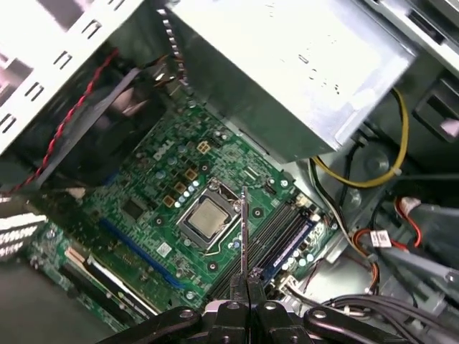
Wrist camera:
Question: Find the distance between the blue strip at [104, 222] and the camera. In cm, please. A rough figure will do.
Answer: 30 cm

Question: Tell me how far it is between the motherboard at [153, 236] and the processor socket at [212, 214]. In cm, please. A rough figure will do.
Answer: 7 cm

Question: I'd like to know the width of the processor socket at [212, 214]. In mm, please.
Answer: 47 mm

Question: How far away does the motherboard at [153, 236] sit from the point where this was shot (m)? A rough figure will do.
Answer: 0.30 m

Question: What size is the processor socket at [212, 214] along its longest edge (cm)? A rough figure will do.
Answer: 7 cm

